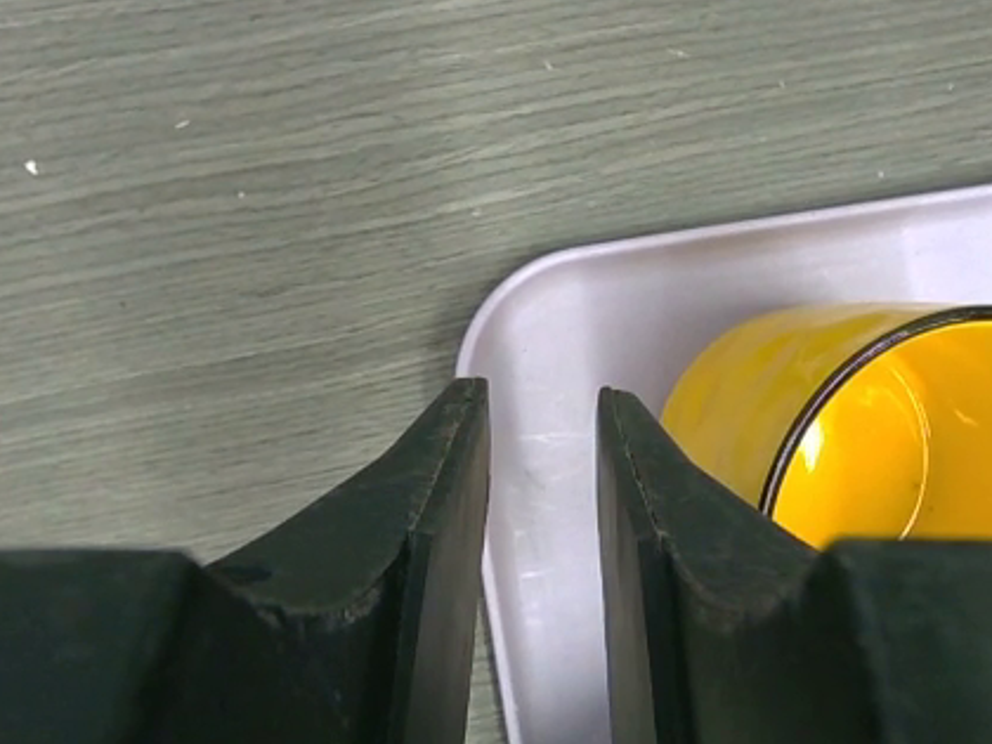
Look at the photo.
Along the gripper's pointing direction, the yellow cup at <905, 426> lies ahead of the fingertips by 4.7 centimetres.
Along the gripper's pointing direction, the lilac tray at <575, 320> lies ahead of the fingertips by 6.5 centimetres.
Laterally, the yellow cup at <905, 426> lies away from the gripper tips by 9.6 centimetres to the right.
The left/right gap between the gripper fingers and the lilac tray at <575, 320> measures 0.8 centimetres to the right.
